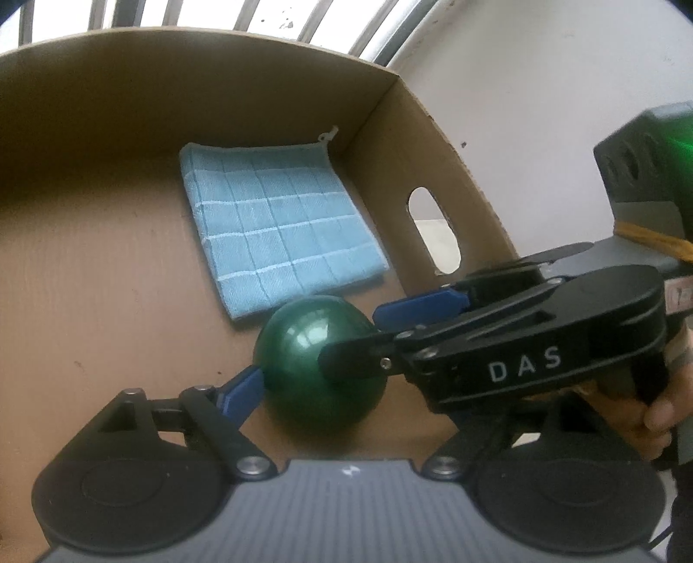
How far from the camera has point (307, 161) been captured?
0.904 feet

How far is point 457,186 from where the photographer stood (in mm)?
248

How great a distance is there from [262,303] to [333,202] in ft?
0.385

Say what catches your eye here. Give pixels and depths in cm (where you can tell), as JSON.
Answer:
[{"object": "white wall", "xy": [541, 108], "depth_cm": 49.8}, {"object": "cloth", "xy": [277, 229]}]

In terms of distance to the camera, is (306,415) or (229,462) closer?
(229,462)

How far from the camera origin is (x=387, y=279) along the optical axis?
28.9 cm

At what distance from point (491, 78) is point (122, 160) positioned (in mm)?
730

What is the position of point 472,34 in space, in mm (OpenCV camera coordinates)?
(290, -631, 541)

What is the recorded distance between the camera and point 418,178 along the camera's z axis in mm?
270

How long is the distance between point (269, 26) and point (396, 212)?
0.524 metres

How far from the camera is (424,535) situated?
41 millimetres

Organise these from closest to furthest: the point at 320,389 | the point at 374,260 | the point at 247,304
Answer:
the point at 320,389
the point at 247,304
the point at 374,260

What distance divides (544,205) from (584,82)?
29.6 centimetres

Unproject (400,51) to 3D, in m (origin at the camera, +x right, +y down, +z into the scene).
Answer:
(0.117, -0.596, 0.610)

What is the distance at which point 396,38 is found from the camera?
0.580 metres

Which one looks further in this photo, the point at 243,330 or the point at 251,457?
the point at 243,330

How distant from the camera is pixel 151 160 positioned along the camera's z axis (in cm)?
20.4

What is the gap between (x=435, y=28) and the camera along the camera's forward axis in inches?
23.34
